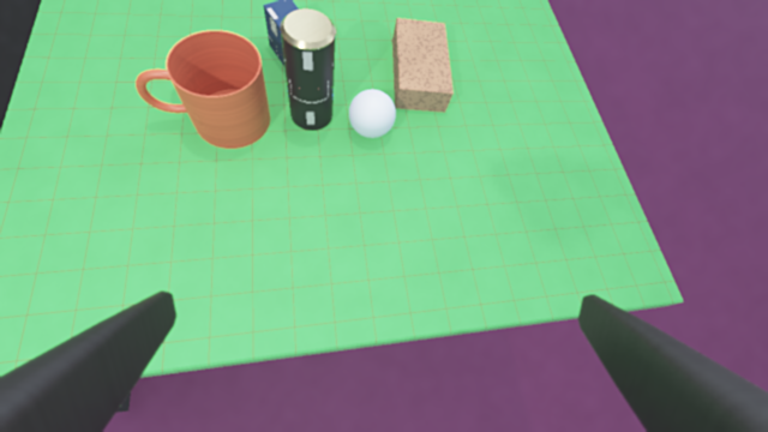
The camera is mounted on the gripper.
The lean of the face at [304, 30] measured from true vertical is 90 deg.
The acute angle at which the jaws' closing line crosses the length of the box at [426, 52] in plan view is 89 deg.
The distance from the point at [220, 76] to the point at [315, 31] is 0.162m.
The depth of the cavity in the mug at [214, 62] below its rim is 0.085m.
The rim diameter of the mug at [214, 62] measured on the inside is 0.088m.
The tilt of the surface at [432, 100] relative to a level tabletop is 90 deg.
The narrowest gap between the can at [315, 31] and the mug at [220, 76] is 0.023m.
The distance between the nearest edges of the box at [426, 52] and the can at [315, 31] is 0.084m.
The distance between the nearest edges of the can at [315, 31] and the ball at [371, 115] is 0.021m.
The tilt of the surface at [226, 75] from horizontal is 89 deg.
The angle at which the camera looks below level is 64 deg.
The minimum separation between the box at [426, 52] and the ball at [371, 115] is 0.021m.
